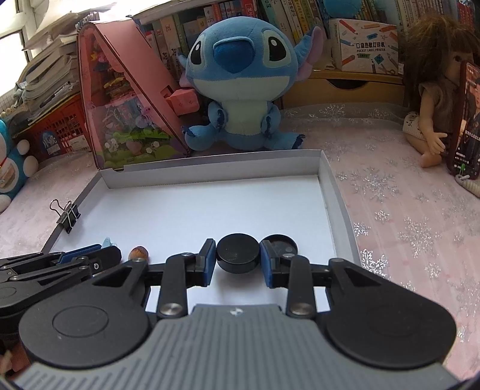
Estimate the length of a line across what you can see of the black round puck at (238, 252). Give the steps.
Actual span ~ 2.8 cm
Opposite edges: (238, 233), (238, 274)
Span in the image = 274 - 233 = 41 px
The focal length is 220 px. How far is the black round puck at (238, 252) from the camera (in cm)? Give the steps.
Depth = focal length * actual span / span in the image = 220 * 2.8 / 41 = 15.0 cm
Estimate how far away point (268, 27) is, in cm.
21.8
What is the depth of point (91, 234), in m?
0.227
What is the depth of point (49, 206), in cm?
29.4
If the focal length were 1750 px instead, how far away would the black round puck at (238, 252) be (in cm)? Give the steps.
Depth = focal length * actual span / span in the image = 1750 * 2.8 / 41 = 119.5 cm
